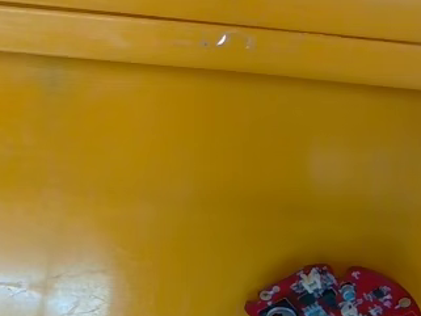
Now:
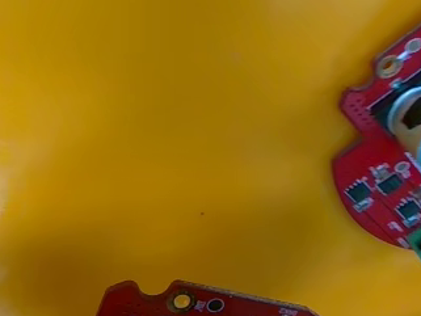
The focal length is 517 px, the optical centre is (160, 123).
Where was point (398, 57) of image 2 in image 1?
[269, 292]
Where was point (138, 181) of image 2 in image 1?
out of view
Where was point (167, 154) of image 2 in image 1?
[163, 313]
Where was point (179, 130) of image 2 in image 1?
[169, 304]
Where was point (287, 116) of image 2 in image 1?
[221, 307]
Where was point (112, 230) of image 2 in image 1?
out of view
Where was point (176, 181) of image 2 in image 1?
out of view
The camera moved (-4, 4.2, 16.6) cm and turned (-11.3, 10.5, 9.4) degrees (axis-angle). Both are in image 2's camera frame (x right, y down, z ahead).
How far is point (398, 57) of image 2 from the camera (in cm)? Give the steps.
Same point in image 1: (269, 292)
Lens distortion: small
Without the rotation = (269, 292) rotated by (11.3, -10.5, -9.4) degrees = (187, 171)
Parallax in x = 187 - 398 = -211 px
Pixels from centre = 187 - 160 = 27 px
Depth = (focal length · move right - pixels from centre · move ahead) / parallax = (517 · (-4) - 27 · 16.6) / (-211) = (-2068 - 448.2) / (-211) = -2516.2 / (-211) = 11.9 cm
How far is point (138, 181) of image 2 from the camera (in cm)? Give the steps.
Same point in image 1: out of view, so can't triangulate
Depth ≈ 12.7 cm
